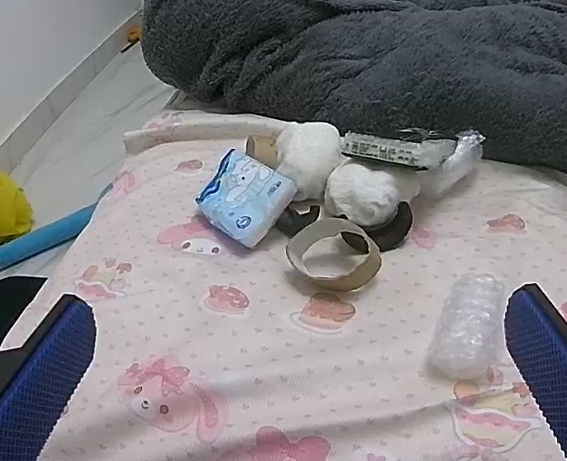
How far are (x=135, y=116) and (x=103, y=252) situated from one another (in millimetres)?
1325

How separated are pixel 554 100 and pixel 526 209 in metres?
0.094

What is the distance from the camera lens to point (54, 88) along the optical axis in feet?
5.572

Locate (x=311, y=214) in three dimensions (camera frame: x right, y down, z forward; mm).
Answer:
(20, -11, 367)

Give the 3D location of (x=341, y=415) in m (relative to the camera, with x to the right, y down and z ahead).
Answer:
(0.029, 0.098, 0.253)

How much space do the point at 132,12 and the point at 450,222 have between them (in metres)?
2.376

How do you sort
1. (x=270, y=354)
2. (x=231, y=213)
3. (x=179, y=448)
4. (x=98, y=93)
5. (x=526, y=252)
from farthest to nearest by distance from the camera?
(x=98, y=93) → (x=231, y=213) → (x=526, y=252) → (x=270, y=354) → (x=179, y=448)

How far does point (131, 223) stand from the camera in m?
0.410

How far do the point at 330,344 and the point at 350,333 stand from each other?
0.015 meters

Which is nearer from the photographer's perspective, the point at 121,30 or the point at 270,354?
the point at 270,354

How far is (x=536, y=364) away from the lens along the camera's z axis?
0.097 metres

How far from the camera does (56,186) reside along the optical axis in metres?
1.354

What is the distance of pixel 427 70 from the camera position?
41.0 centimetres

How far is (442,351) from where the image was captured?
25.7 centimetres

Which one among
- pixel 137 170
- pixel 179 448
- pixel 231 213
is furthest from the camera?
pixel 137 170

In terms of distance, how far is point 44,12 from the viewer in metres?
1.602

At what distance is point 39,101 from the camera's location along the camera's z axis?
1617 mm

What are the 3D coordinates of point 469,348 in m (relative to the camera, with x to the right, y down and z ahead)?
(0.096, 0.064, 0.249)

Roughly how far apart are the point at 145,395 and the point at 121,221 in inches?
7.18

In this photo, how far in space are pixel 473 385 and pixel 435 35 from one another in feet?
1.056

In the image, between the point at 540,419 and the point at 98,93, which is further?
the point at 98,93

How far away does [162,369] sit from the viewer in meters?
0.291

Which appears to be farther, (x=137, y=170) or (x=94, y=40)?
(x=94, y=40)
